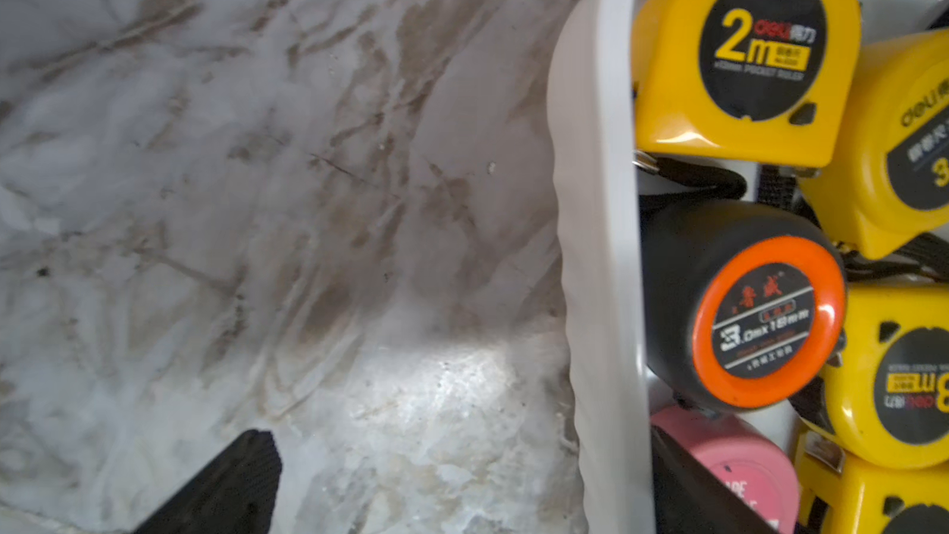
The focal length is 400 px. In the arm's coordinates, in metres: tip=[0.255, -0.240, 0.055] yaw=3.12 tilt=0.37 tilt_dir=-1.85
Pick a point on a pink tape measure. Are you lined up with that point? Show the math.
Pink tape measure: pixel (753, 467)
Spot straight below the gripper: (439, 364)
Offset right in the picture ~ 0.097 m
Offset up in the picture ~ -0.025 m
Picture right, in the arm's axes = (cos(yaw), sin(yaw)) = (cos(3.12), sin(3.12)) = (-1.000, 0.022)
Picture up, in the arm's axes = (-sin(yaw), cos(yaw)) = (-0.022, -1.000)
Move = offset right * picture right + offset up * picture up = 0.097 * (-1.000, 0.022) + (-0.025) * (-0.022, -1.000) = (-0.096, 0.027) m
Target = tip + move = (0.255, -0.240) + (-0.096, 0.027) = (0.159, -0.213) m
Length of the move = sqrt((-0.096)**2 + 0.027**2) = 0.100 m
Lined up (within 0.02 m)? 0.100 >= 0.02, so no
